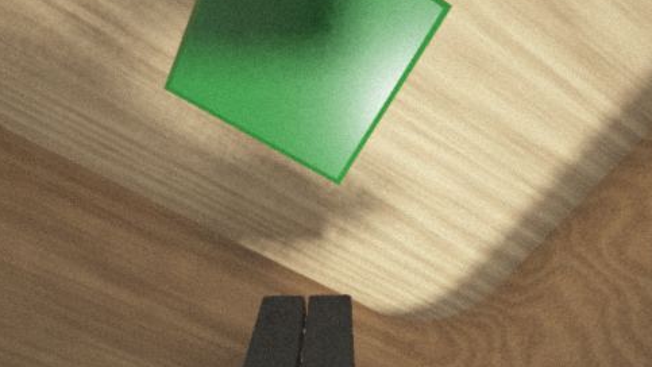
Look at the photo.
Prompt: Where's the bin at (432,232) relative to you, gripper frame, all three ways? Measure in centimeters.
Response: right 4.0, up 0.2 and forward 3.2

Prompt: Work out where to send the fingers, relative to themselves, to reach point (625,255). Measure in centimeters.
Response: right 8.5, up 1.1 and forward 0.7

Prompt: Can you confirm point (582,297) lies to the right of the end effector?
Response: Yes

